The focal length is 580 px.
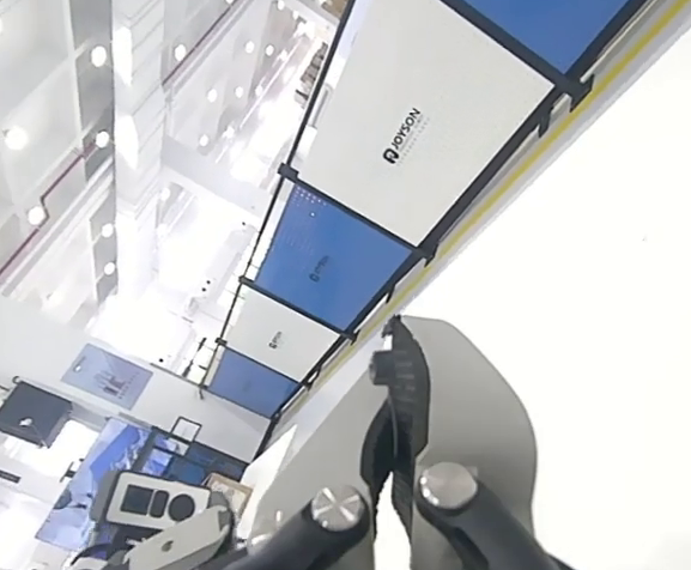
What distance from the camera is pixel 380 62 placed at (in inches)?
107.21

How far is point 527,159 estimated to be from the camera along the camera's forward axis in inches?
103.86

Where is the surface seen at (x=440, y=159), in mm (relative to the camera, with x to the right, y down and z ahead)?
(556, -650, 2999)

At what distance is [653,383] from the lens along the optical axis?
264 millimetres

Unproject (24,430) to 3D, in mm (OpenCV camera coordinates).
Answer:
(-3178, 1511, 5645)

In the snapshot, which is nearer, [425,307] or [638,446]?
[638,446]

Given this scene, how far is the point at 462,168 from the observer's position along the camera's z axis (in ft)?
9.818

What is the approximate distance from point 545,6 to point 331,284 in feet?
7.679

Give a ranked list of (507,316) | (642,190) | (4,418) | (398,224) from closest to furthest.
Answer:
(642,190), (507,316), (398,224), (4,418)

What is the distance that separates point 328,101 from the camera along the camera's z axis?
2987mm

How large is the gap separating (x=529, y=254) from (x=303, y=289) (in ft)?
12.522

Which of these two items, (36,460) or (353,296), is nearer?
(353,296)

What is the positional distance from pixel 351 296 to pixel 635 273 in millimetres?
3834

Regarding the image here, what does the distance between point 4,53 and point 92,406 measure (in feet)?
12.671

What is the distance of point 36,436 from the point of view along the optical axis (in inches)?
222.51

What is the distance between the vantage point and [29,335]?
5.839 metres

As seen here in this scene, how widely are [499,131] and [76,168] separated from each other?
600.0 centimetres

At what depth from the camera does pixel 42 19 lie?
677.3 cm

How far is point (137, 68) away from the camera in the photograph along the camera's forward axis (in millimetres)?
7272

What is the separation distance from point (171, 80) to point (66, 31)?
1.144 metres

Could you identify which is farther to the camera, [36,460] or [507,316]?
[36,460]

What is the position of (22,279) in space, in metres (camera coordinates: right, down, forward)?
(-3.615, 0.002, 6.676)

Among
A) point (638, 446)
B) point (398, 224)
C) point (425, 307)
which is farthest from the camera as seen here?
point (398, 224)
